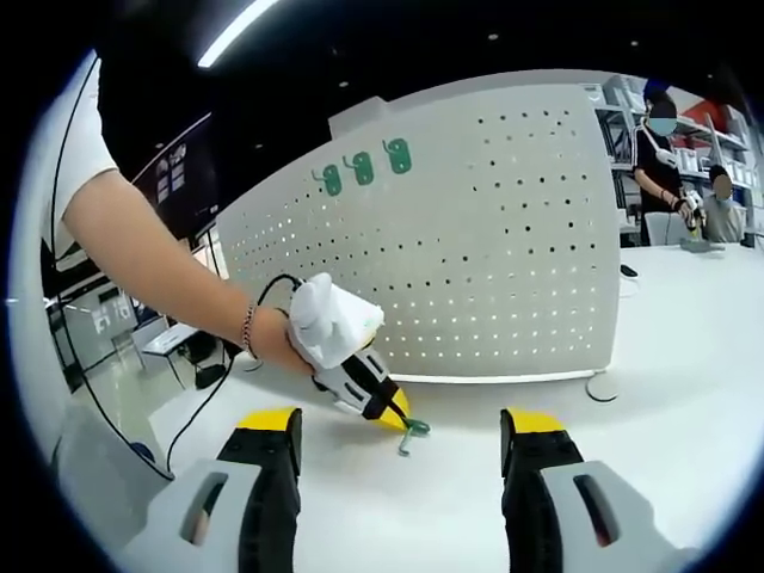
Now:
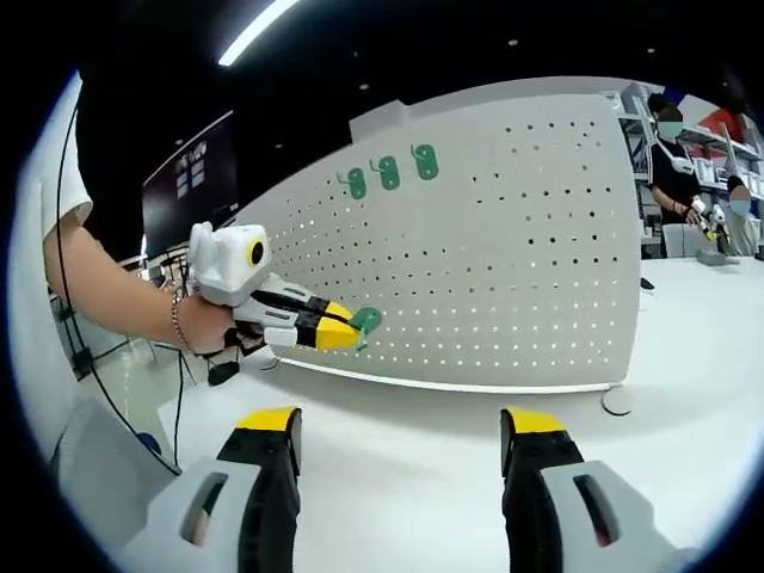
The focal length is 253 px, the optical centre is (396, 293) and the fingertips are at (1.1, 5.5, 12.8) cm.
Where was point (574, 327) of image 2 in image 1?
[554, 315]
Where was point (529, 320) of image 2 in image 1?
[508, 309]
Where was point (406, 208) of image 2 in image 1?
[381, 202]
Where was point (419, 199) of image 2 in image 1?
[394, 193]
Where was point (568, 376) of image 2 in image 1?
[551, 364]
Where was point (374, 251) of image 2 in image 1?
[351, 246]
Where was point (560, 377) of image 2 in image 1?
[542, 365]
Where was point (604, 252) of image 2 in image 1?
[581, 239]
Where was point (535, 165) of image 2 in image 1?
[508, 155]
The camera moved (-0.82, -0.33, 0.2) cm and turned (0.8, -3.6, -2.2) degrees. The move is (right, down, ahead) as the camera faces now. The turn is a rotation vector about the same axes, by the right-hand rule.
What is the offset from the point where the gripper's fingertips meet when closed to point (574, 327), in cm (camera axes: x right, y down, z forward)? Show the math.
In image 1: (554, 315)
Lens distortion: too large to triangulate
Estimated depth: about 24.8 cm
Right of the camera: about 21.4 cm
Down from the camera: about 4.1 cm
From the fingertips = (right, down, depth) - fingertips = (21.4, 4.1, 24.8) - (1.1, 5.5, 12.8) = (20.3, -1.4, 12.0) cm
Between the fingers? no
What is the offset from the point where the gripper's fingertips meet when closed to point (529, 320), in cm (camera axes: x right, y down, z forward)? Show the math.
In image 1: (508, 309)
Lens distortion: small
Without the rotation = (508, 309) rotated by (-0.8, 3.6, 2.2) degrees = (527, 318)
Parallax in x = 527 - 529 = -2 px, too small to triangulate
Estimated depth: about 27.4 cm
Right of the camera: about 16.0 cm
Down from the camera: about 3.3 cm
From the fingertips = (right, down, depth) - fingertips = (16.0, 3.3, 27.4) - (1.1, 5.5, 12.8) = (14.9, -2.2, 14.6) cm
Between the fingers? no
